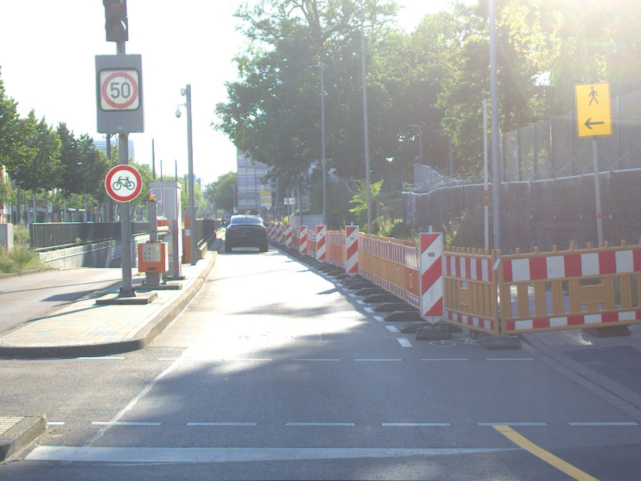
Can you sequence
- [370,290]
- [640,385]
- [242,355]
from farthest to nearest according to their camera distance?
[370,290] → [242,355] → [640,385]

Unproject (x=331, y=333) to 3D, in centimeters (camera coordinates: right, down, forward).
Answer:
(15, 121, 1795)

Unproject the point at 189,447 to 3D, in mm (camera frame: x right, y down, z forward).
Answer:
(-871, 1366, 9155)

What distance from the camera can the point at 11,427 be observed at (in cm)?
927

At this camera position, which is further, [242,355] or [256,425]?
[242,355]

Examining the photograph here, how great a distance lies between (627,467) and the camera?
8.54 meters

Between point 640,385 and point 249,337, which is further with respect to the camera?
point 249,337

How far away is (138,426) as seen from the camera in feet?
33.4

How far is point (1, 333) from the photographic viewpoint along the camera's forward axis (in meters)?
18.2

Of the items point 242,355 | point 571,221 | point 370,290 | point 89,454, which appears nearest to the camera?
point 89,454

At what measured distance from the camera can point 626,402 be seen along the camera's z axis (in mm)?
11513

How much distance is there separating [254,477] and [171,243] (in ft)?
59.0

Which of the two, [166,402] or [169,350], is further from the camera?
[169,350]

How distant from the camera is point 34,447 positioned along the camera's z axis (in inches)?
346

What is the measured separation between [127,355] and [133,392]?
10.3 feet

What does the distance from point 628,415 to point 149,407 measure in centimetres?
382

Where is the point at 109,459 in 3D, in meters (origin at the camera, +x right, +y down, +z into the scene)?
(-1.34, 1.38, 8.73)

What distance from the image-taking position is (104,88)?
21702mm

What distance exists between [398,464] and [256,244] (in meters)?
55.0

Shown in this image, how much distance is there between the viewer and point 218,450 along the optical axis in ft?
30.0

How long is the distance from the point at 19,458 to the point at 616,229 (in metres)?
19.1

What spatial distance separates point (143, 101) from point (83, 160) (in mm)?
45996

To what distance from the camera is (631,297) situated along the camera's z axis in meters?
21.1
